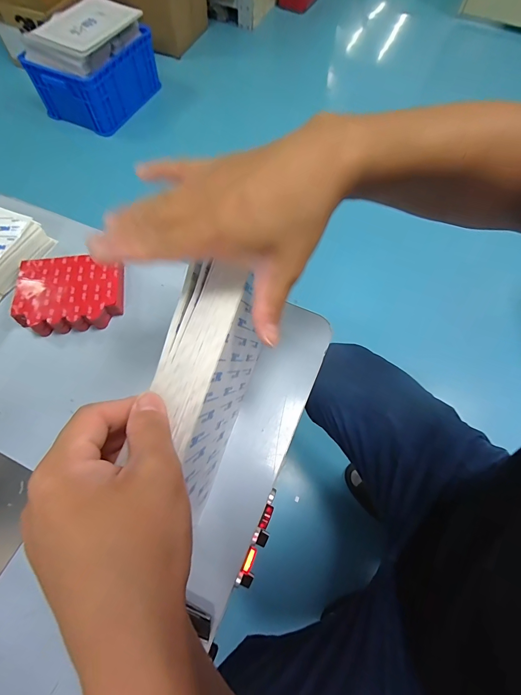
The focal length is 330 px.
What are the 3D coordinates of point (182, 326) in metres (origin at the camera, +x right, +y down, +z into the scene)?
(-0.054, -0.014, 0.233)

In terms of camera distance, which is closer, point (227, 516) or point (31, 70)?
point (227, 516)

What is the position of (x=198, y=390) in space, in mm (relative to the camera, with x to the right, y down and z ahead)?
(-40, 28, 213)

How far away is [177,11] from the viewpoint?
1497 millimetres

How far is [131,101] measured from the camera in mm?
1386

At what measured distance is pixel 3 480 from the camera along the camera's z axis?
302mm

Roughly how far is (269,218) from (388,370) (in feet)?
1.504

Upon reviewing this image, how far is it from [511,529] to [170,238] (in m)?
0.522

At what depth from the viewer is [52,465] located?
0.506 ft

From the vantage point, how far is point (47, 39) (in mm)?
1134

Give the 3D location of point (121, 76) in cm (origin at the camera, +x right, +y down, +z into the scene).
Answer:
(-54.3, -106.0, 130.7)

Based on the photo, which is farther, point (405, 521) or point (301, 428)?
point (301, 428)

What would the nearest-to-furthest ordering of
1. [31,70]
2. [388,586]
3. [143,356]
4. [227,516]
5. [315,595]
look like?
1. [227,516]
2. [143,356]
3. [388,586]
4. [315,595]
5. [31,70]

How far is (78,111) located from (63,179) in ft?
1.113

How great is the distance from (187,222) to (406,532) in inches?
19.04

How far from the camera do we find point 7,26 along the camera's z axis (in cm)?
132.0

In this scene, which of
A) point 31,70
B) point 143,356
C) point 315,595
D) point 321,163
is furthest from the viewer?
point 31,70

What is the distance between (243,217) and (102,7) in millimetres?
1651

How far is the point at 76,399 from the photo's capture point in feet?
1.113

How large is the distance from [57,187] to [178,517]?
189.1cm

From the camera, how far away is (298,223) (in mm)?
204

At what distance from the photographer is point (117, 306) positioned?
0.365 m

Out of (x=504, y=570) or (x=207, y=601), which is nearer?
(x=207, y=601)
